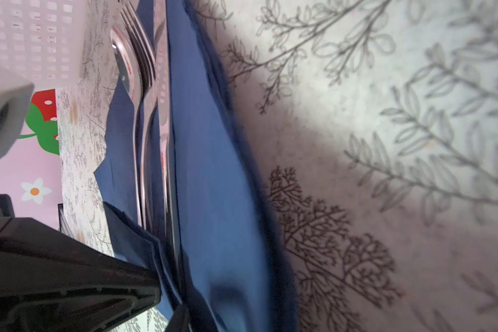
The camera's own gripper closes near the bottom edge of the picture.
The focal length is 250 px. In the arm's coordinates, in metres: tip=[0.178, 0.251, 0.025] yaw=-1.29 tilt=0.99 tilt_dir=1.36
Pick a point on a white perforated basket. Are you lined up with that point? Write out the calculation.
White perforated basket: pixel (13, 7)
Going straight down, the gripper lands at: (227, 315)
Error right in the image: about -0.219 m
Error up in the image: about 0.186 m
Image right, in the arm's axes = (cos(yaw), sin(yaw)) = (cos(-1.29), sin(-1.29)) = (0.277, -0.961)
Image up, in the arm's axes = (-sin(yaw), cos(yaw)) = (0.961, 0.277)
Move = error right * image right + error up * image up = -0.219 * (0.277, -0.961) + 0.186 * (0.961, 0.277) = (0.118, 0.262) m
New position = tip + move = (0.178, 0.251) + (0.118, 0.262) = (0.296, 0.513) m
Length of the move = sqrt(0.118^2 + 0.262^2) = 0.287 m
Lined up (within 0.02 m)? 0.287 >= 0.02, so no
